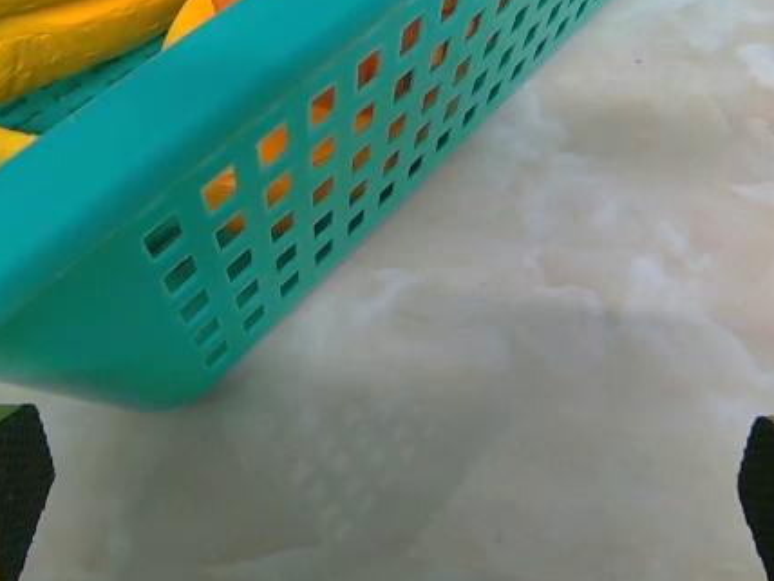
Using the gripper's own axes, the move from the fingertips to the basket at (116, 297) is 1.4 in to the left, 0.7 in up and 0.3 in forward.
